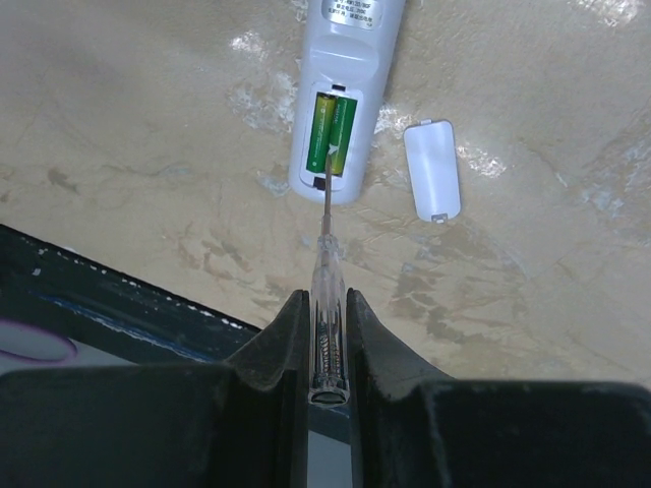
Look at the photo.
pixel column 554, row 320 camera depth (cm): 29.9
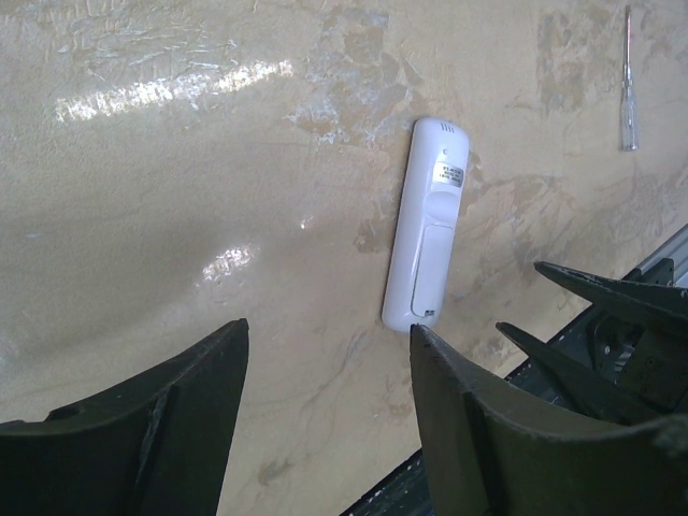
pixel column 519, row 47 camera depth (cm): 32.0
